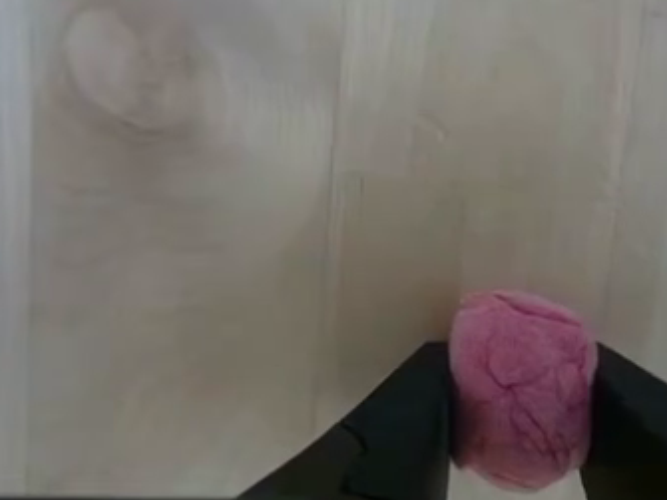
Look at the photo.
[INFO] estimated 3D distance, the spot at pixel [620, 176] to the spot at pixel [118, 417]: 85 mm
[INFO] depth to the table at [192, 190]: 97 mm
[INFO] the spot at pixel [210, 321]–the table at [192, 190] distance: 20 mm
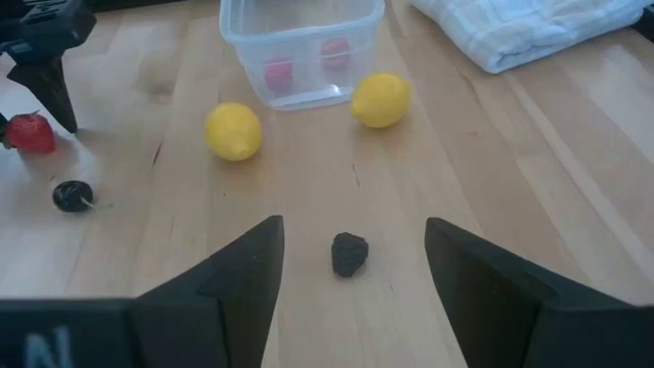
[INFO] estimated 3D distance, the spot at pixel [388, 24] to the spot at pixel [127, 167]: 308 mm
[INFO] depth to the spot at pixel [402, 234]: 225 mm
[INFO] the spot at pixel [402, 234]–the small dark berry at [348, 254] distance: 42 mm
